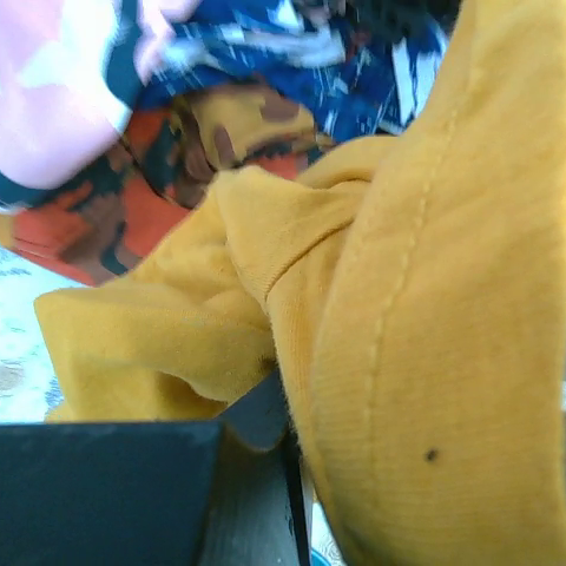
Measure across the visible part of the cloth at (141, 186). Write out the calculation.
Real span ≈ 26.9 cm
Edge pixels: (11, 248), (305, 110)
Span in pixels = sqrt((305 - 11)^2 + (248 - 110)^2) = 325 px
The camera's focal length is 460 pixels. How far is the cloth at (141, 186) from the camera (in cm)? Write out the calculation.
Distance = focal length * real span / span in pixels = 460 * 26.9 / 325 = 38.1 cm
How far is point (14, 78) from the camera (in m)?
0.27
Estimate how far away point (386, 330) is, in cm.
6.9
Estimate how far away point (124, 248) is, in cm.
36.6
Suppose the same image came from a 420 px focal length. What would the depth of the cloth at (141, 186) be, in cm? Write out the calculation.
Distance = focal length * real span / span in pixels = 420 * 26.9 / 325 = 34.8 cm
